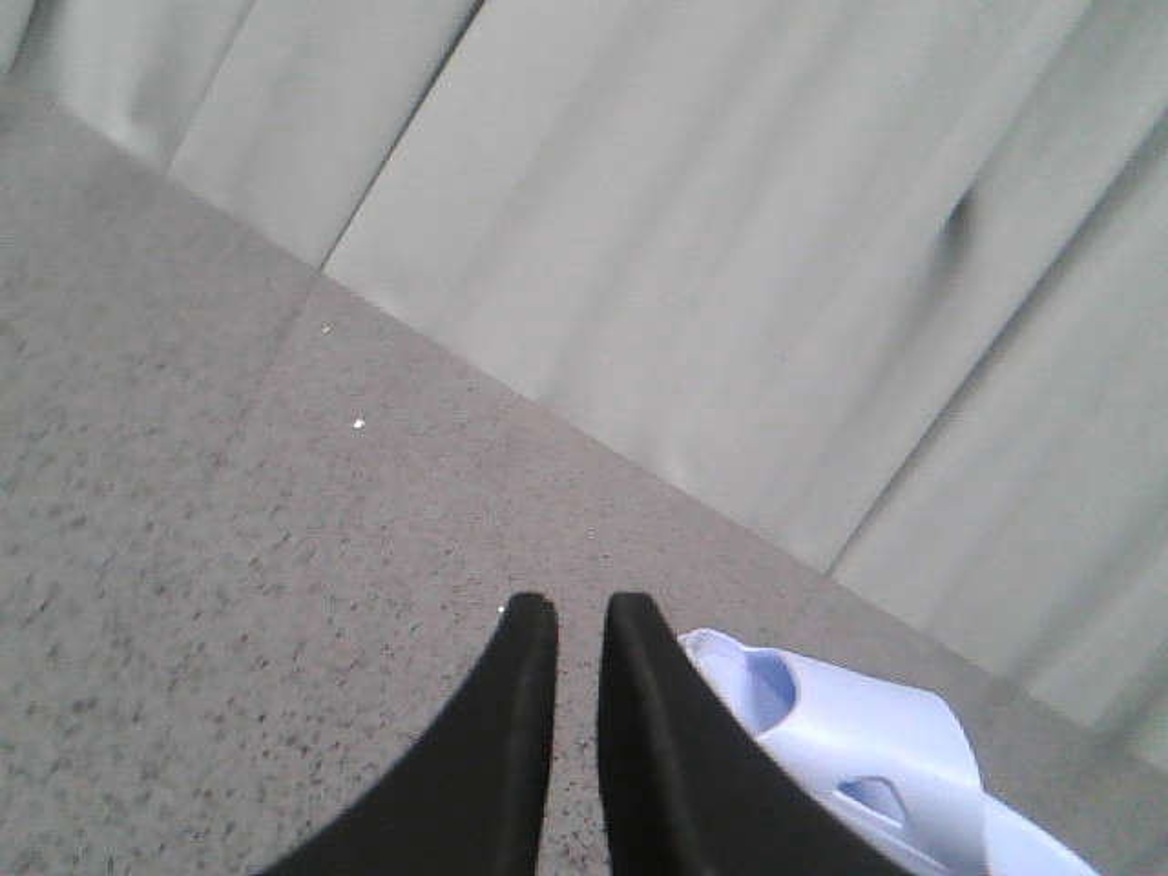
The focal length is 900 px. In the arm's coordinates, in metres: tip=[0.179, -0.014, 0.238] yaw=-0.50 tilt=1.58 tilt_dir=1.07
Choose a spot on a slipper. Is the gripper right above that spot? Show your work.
Slipper: pixel (876, 749)
Spot straight below the gripper: below the picture
Error right in the picture ~ 0.192 m
Error up in the picture ~ 0.186 m
Picture right, in the arm's axes = (cos(yaw), sin(yaw)) = (cos(-0.50), sin(-0.50)) = (0.878, -0.479)
Picture up, in the arm's axes = (-sin(yaw), cos(yaw)) = (0.479, 0.878)
Move = error right * picture right + error up * picture up = 0.192 * (0.878, -0.479) + 0.186 * (0.479, 0.878) = (0.258, 0.071) m
Target = tip + move = (0.179, -0.014) + (0.258, 0.071) = (0.437, 0.057) m
Distance to move = sqrt(0.258**2 + 0.071**2) = 0.268 m
Lined up (within 0.02 m)? 0.268 >= 0.02, so no
